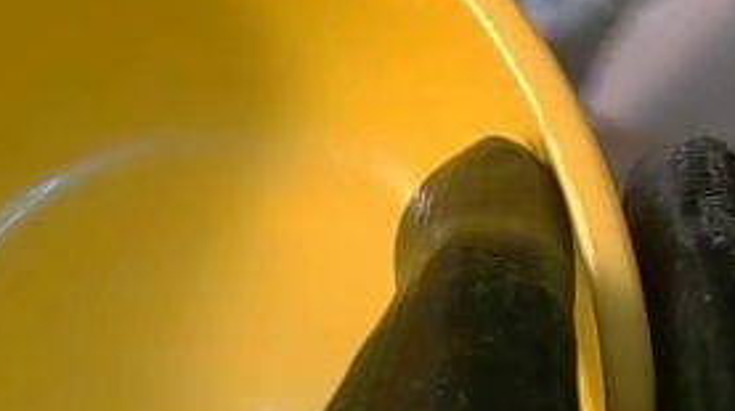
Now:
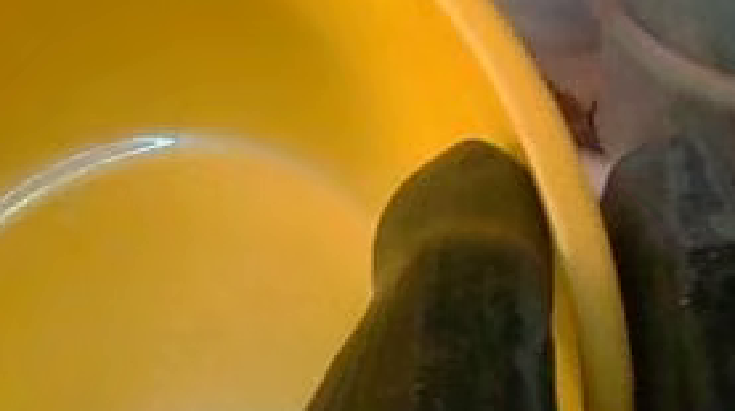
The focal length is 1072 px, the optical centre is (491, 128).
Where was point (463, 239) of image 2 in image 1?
on the gripper
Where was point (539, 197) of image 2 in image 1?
on the gripper
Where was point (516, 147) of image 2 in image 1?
on the gripper
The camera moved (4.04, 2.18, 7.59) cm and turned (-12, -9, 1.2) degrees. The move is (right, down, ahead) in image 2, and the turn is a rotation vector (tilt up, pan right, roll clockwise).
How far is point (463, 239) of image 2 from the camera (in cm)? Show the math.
Match in image 1: it moves with the camera, so can't triangulate
Estimated depth ≈ 7.2 cm
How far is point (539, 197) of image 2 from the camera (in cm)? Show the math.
Match in image 1: it moves with the camera, so can't triangulate
Estimated depth ≈ 7.7 cm
